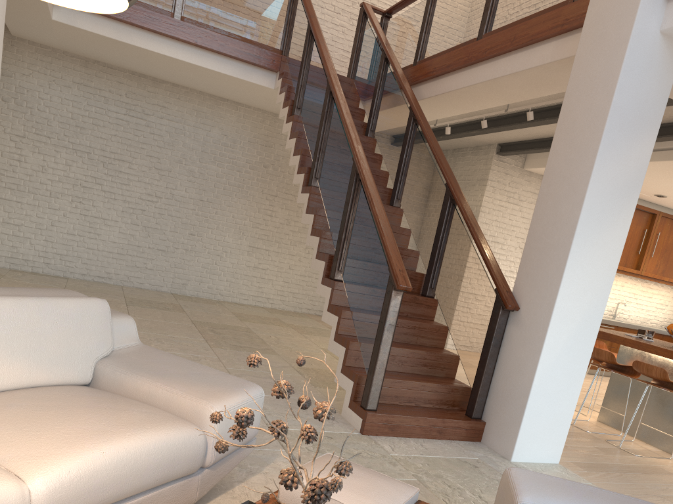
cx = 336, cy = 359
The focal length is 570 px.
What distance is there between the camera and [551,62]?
171 inches

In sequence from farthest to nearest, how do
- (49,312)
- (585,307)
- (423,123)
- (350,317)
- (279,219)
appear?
(279,219), (423,123), (350,317), (585,307), (49,312)

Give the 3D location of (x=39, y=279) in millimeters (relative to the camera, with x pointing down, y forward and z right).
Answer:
(-1004, 7296, -3787)

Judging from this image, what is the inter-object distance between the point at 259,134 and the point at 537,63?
15.9 feet

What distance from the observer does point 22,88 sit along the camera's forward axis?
23.6ft

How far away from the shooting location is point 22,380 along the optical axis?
2.27 metres

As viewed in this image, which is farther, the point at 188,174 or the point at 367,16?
the point at 188,174

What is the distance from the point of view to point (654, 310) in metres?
10.2

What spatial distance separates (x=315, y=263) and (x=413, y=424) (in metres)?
1.82

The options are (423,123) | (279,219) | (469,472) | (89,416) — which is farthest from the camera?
(279,219)

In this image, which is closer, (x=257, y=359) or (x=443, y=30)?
(x=257, y=359)

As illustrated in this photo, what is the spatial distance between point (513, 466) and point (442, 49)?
4.39 m

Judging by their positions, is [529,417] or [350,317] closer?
[529,417]

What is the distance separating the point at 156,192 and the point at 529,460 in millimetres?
6404

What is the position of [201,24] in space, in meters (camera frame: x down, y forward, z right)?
(-3.77, 6.45, -1.52)

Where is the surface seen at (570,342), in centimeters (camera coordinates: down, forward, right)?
(-11, 390, 159)

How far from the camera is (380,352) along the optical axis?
383 centimetres

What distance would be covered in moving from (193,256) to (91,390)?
638 centimetres

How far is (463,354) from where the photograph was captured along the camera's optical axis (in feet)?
14.8

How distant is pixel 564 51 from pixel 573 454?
9.97 feet

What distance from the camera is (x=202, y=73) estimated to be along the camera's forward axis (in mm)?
6957

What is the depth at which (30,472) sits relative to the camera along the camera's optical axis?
167 centimetres

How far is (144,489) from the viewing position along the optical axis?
6.80 ft
